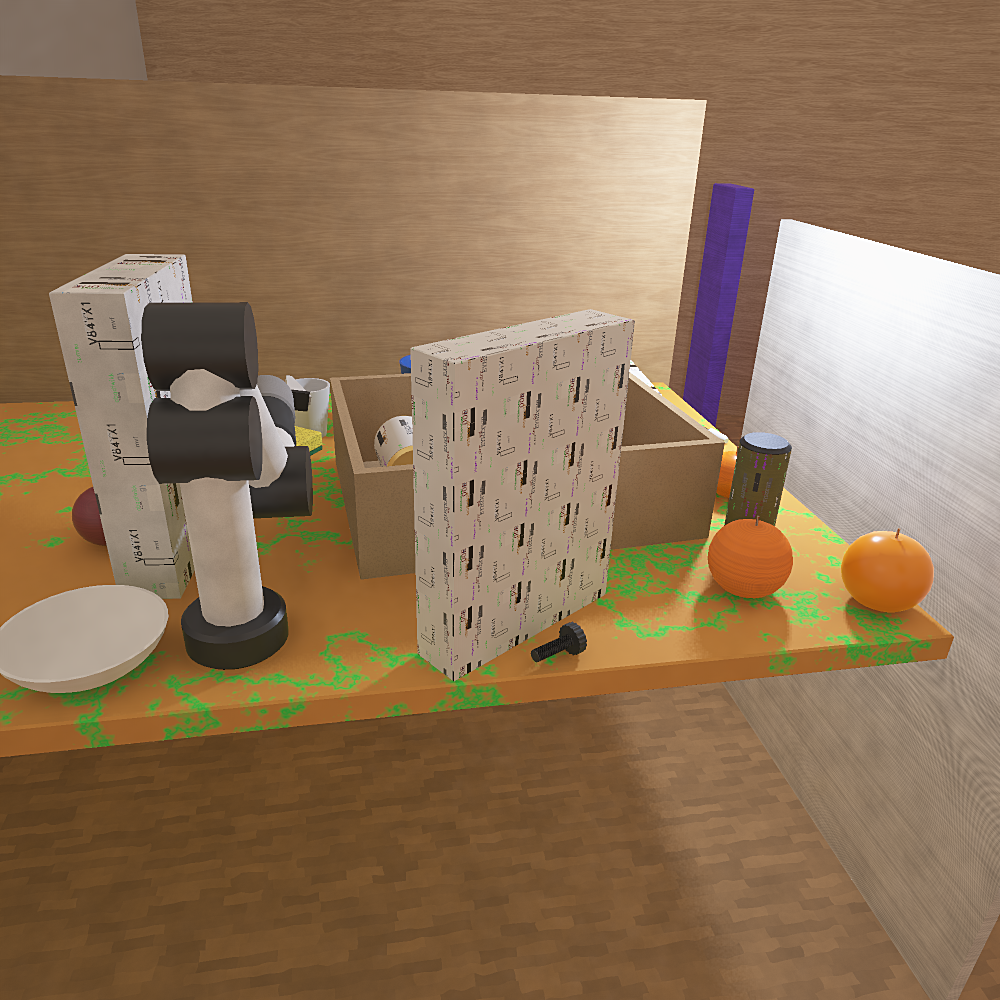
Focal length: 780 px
est. distance the box at x=120, y=414 to the bolt at x=566, y=642: 43.7 cm
distance to the can at x=758, y=477 minus distance to the bolt at x=566, y=642: 12.1 cm
less depth (the box at x=120, y=414 vs the surface at x=274, y=390): The box at x=120, y=414
estimated depth of the bowl at x=81, y=638: 69.8 cm
the surface at x=949, y=890 camera range: 103.1 cm
estimated depth of the surface at x=228, y=602: 65.9 cm
distance the can at x=758, y=477 to the bowl at x=81, y=638: 67.1 cm
depth reading for the surface at x=869, y=592: 75.2 cm
